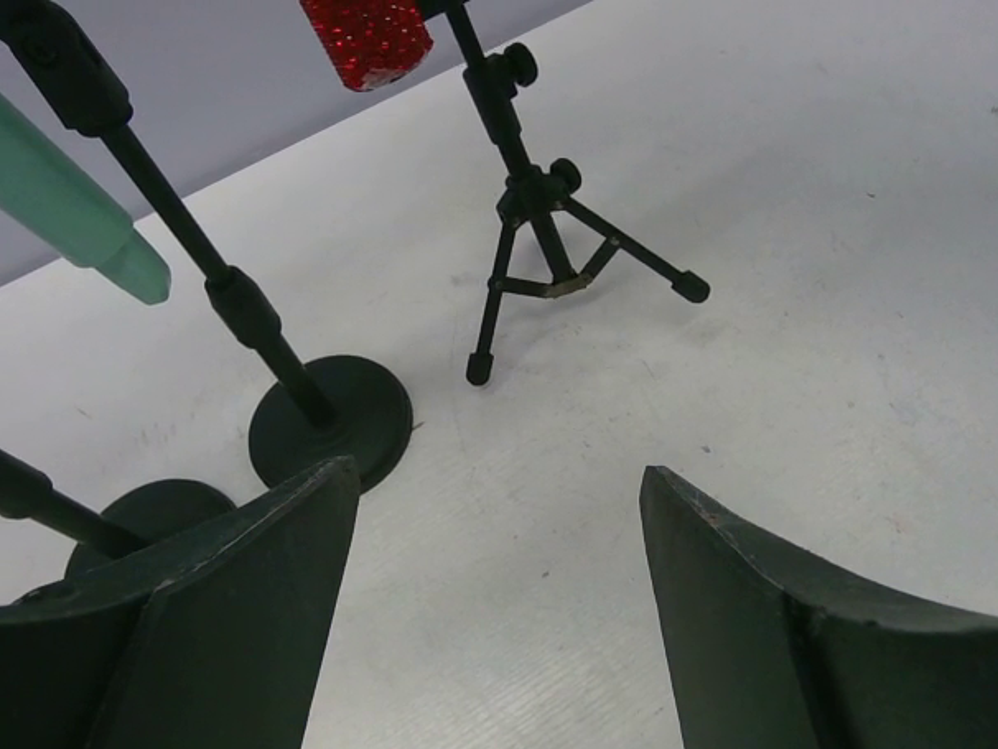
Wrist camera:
Are the jaws nearer the mint green microphone near (43, 190) or the glittery red microphone near (376, 40)? -> The glittery red microphone
Along the gripper's pointing direction, how far is the fingertip plane from the small tripod stand near (537, 193)? No need to be exact. Say it as you would aloud. -> Two hundred forty-nine millimetres
The small tripod stand near (537, 193) sits on which side of the fingers, left or right? -> Right
